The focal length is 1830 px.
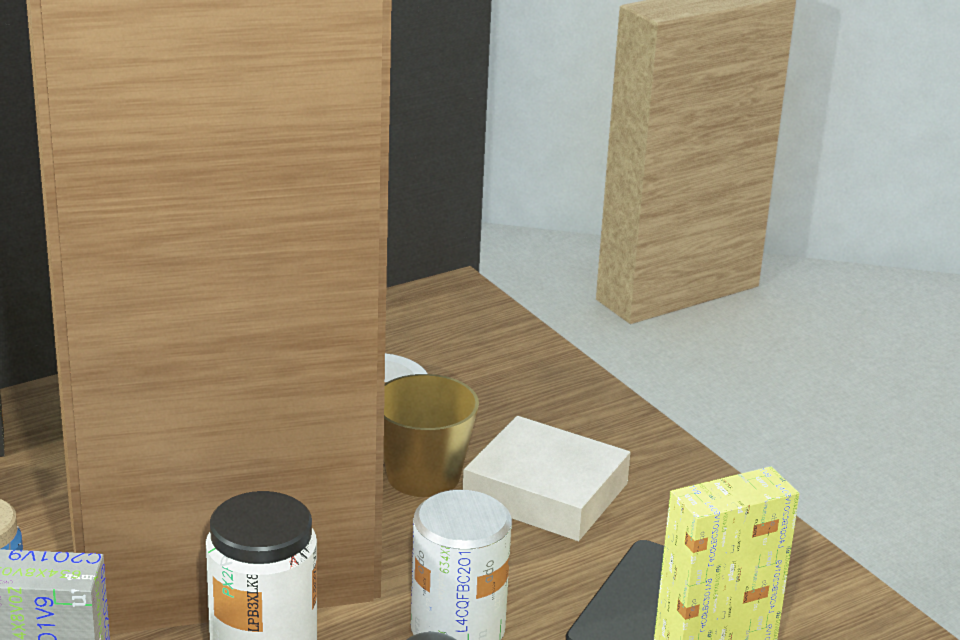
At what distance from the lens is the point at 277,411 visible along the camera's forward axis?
1353 mm

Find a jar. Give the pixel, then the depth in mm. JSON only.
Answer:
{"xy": [262, 569], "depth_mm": 1283}

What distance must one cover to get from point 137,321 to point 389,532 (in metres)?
0.353

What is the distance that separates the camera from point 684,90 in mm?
3560

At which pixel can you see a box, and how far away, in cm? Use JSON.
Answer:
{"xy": [549, 476], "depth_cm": 156.4}

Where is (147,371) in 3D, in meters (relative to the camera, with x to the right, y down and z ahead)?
(-0.238, 0.037, 1.309)

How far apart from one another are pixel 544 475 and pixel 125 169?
0.504m

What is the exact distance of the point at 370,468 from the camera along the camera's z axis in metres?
1.399

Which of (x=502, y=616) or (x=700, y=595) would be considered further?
(x=502, y=616)

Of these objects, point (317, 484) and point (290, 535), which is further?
point (317, 484)

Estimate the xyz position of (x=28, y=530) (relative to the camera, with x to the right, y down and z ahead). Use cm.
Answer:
(-37.6, 17.5, 152.6)

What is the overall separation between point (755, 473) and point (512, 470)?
290 millimetres

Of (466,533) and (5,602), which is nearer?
(5,602)

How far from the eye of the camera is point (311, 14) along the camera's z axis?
3.966 feet

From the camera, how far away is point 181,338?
51.28 inches

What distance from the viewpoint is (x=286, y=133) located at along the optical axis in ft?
4.088

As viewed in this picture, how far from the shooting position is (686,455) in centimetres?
166.5

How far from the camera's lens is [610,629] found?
1430mm

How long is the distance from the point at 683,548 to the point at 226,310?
368 mm
